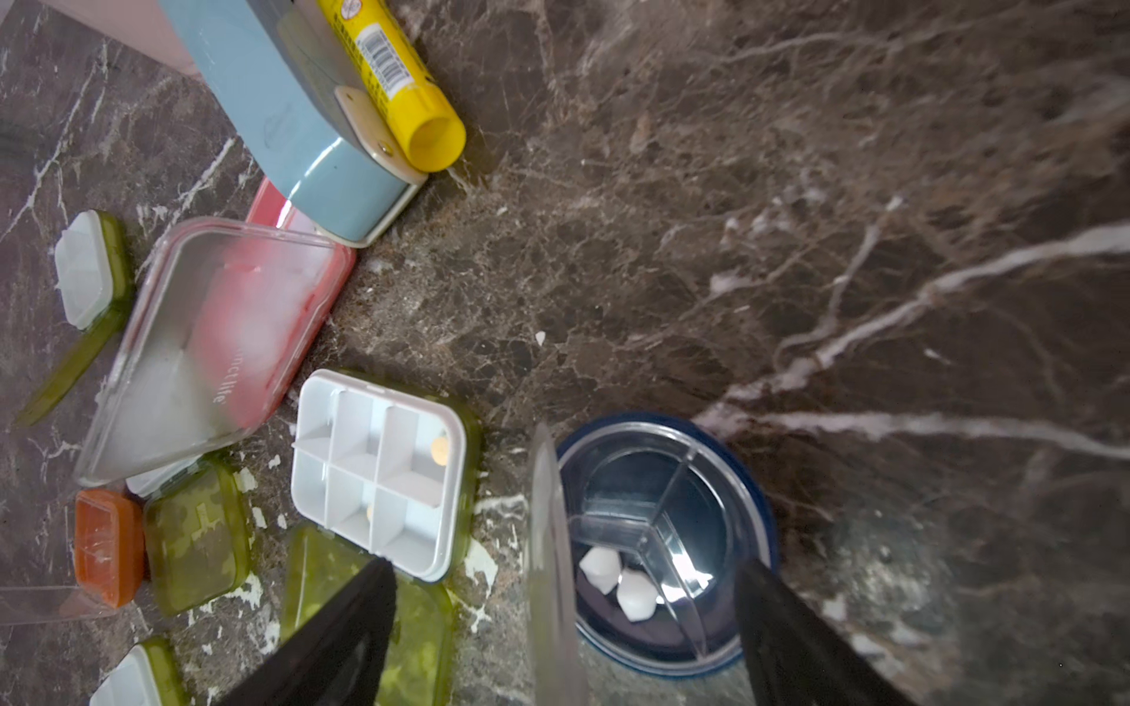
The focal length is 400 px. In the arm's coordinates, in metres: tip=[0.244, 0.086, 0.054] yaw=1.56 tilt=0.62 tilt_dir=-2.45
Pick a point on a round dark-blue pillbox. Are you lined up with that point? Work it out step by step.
Round dark-blue pillbox: pixel (667, 545)
Spot straight below the gripper: (610, 522)
Offset right in the image: about 0.018 m
Offset up in the image: about -0.004 m
Image right, in the arm's axes = (cos(yaw), sin(yaw)) = (cos(1.56), sin(1.56)) = (0.011, 1.000)
Image up, in the arm's axes = (-sin(yaw), cos(yaw)) = (-1.000, 0.011)
Move = offset right * image right + offset up * image up = 0.018 * (0.011, 1.000) + (-0.004) * (-1.000, 0.011) = (0.004, 0.018) m
Goal = tip + move = (0.244, 0.086) + (0.004, 0.018) = (0.248, 0.104) m
Length of the move = sqrt(0.004^2 + 0.018^2) = 0.018 m
Lined up (within 0.02 m)? 0.018 < 0.02, so yes
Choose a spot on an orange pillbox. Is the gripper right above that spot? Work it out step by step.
Orange pillbox: pixel (106, 545)
Spot straight below the gripper: (610, 522)
Offset right in the image: about -0.365 m
Offset up in the image: about -0.076 m
Image right, in the arm's axes = (cos(yaw), sin(yaw)) = (cos(1.56), sin(1.56)) = (0.011, 1.000)
Image up, in the arm's axes = (-sin(yaw), cos(yaw)) = (-1.000, 0.011)
Move = offset right * image right + offset up * image up = -0.365 * (0.011, 1.000) + (-0.076) * (-1.000, 0.011) = (0.072, -0.366) m
Goal = tip + move = (0.244, 0.086) + (0.072, -0.366) = (0.316, -0.280) m
Length of the move = sqrt(0.072^2 + (-0.366)^2) = 0.373 m
Lined up (within 0.02 m)? 0.373 >= 0.02, so no
